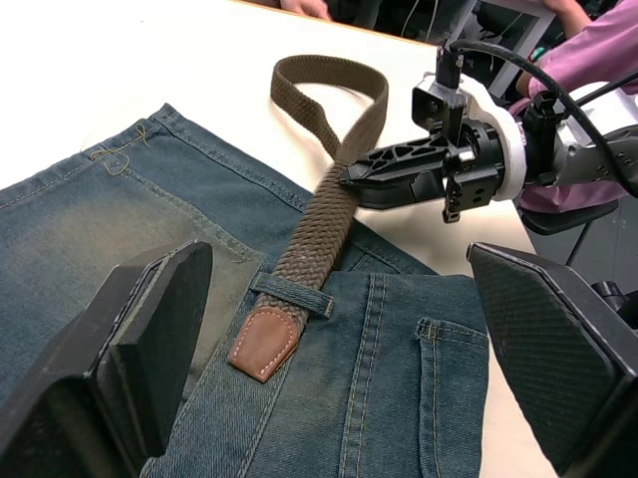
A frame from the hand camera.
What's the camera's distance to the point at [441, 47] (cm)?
25.6 cm
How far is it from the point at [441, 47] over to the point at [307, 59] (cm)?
21.1 cm
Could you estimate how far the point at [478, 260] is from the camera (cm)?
9.8 cm
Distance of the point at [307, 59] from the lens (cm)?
43.1 cm
